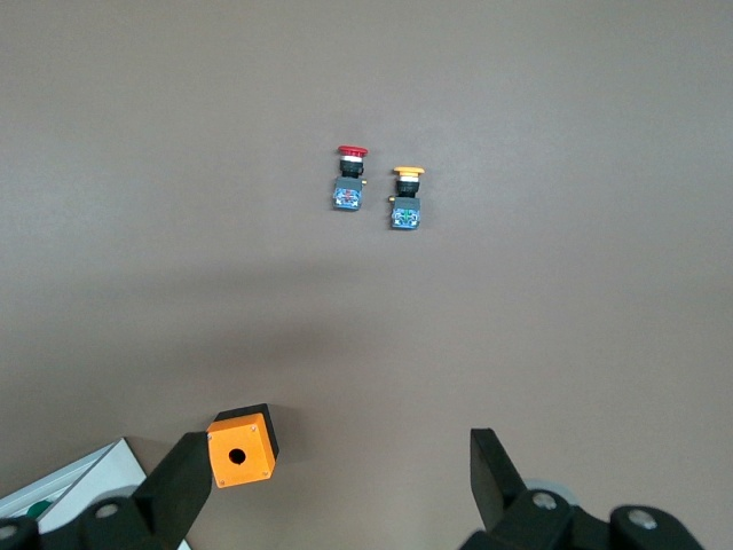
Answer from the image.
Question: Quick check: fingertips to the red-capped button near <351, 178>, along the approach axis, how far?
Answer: 41.1cm

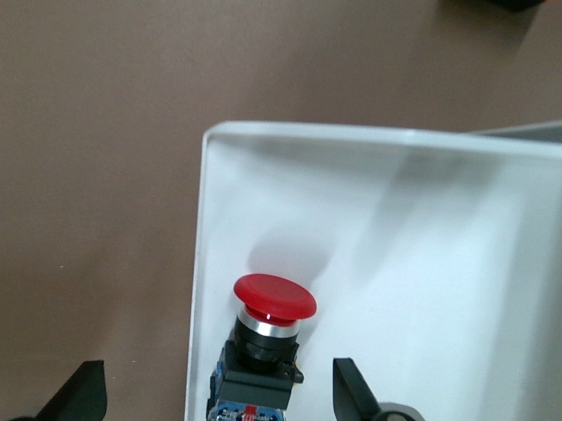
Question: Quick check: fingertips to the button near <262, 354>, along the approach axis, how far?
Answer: 1.6cm

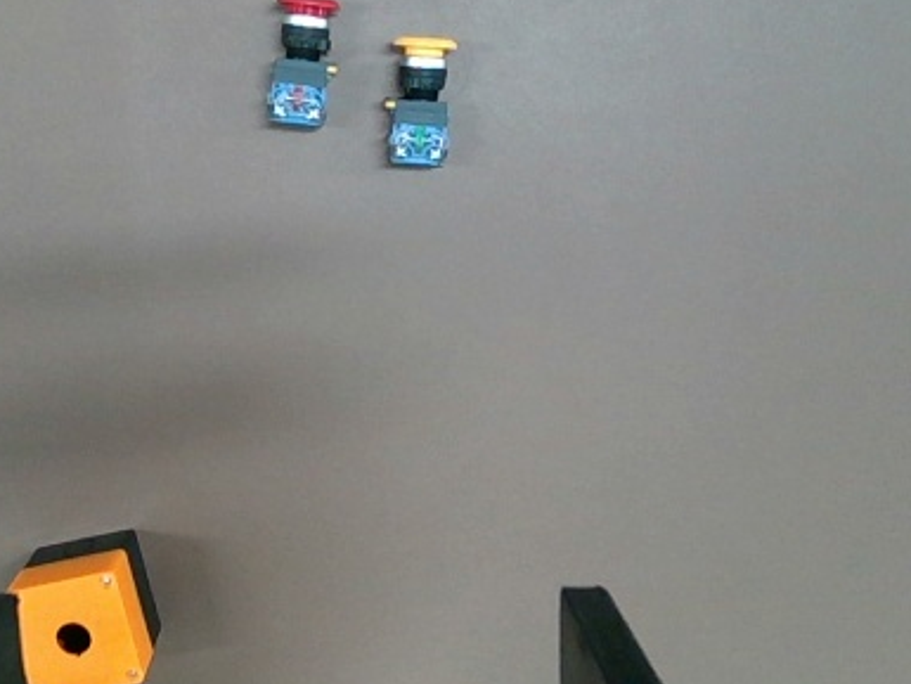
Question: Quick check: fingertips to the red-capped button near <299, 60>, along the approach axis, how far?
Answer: 40.5cm

